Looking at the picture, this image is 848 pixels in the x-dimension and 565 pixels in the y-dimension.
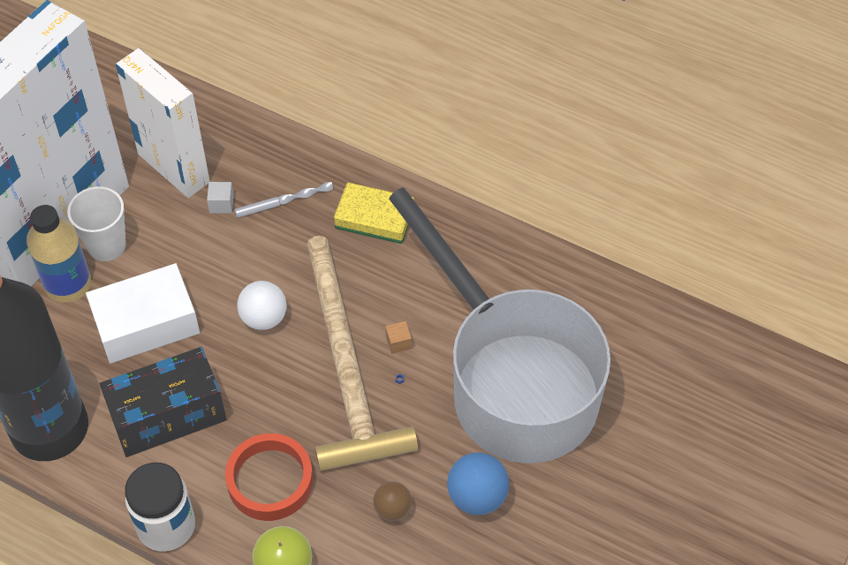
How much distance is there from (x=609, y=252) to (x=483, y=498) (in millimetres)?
1109

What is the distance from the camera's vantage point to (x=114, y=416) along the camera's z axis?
1648 mm

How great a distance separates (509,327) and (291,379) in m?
0.257

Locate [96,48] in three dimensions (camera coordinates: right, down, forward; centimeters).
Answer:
(-43.2, -30.9, 202.3)

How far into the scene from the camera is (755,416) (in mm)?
1728

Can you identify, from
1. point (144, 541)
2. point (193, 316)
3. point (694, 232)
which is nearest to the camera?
point (144, 541)

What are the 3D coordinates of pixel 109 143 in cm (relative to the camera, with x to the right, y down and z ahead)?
(-37.1, -16.4, 181.3)

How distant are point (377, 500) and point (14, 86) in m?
0.578

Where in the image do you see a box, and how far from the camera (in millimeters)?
(163, 401), 1658 millimeters

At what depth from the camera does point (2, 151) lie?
1637 mm

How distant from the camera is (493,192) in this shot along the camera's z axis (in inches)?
107.30

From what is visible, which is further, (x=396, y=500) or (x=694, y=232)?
(x=694, y=232)

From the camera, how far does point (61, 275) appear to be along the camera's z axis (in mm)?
1761

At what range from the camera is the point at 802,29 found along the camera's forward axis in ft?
9.635

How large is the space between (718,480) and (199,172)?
28.28 inches

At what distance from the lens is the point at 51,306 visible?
5.921 feet

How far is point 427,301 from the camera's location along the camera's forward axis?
1.810 m

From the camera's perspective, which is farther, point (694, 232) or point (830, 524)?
point (694, 232)
